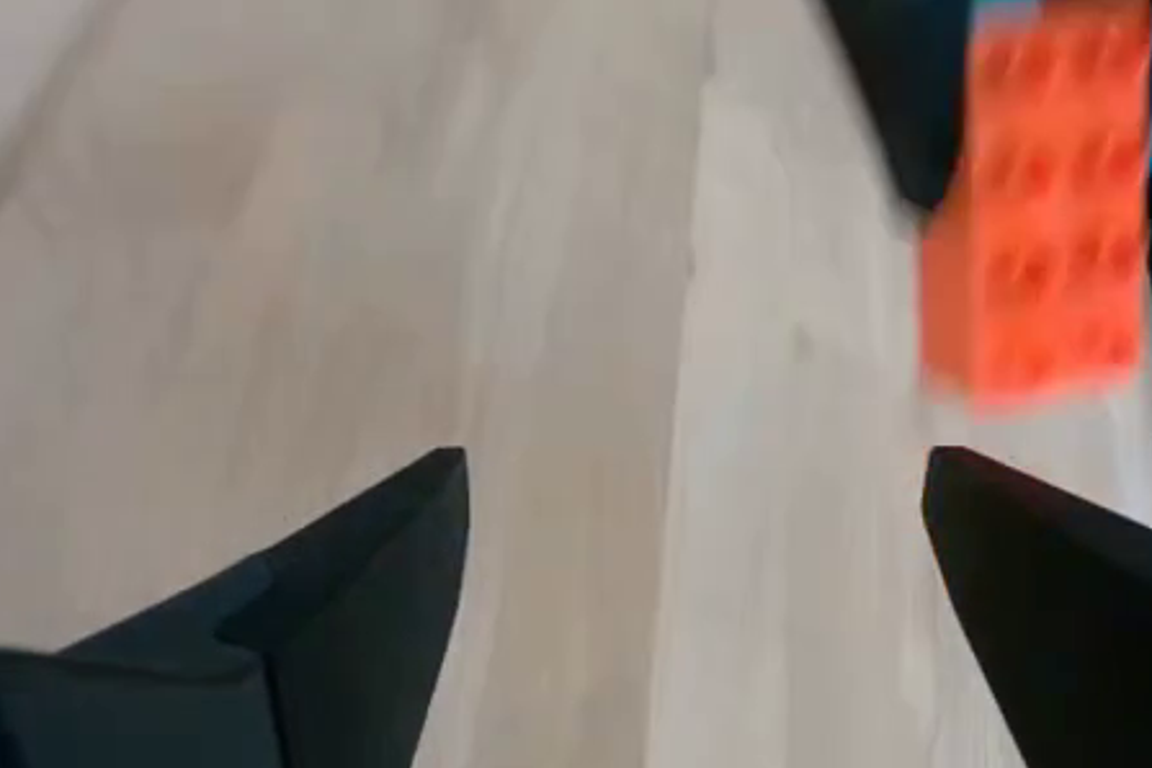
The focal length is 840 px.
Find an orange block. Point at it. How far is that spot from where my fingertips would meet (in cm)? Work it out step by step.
Where the fingertips would meet: pixel (699, 481), depth: about 10.9 cm
Orange block: pixel (1034, 240), depth: about 13.3 cm
Ahead = object depth - fingertip depth = 13.3 - 10.9 = 2.4 cm
Right of the fingertips: about 5.6 cm
Down from the fingertips: about -3.4 cm
Total distance = sqrt(ahead^2 + right^2 + down^2) = sqrt(2.4^2 + 5.6^2 + (-3.4)^2) = 7.0 cm
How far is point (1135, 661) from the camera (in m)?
0.069
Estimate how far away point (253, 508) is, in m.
0.189
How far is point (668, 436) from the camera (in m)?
0.255
